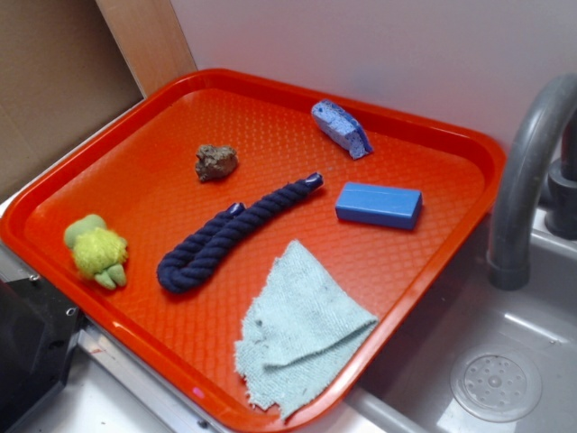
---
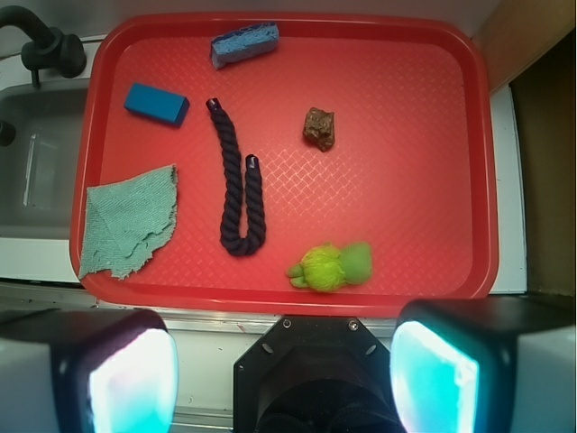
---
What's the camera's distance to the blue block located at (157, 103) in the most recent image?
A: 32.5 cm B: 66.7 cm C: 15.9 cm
A: 32.5 cm
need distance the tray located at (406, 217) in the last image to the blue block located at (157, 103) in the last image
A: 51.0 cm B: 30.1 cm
B: 30.1 cm
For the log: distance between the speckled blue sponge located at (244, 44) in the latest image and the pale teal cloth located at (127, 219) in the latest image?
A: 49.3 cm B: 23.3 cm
B: 23.3 cm
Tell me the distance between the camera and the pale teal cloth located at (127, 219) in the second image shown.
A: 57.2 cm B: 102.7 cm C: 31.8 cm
C: 31.8 cm
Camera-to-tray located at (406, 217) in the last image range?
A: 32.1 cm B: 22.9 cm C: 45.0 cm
A: 32.1 cm
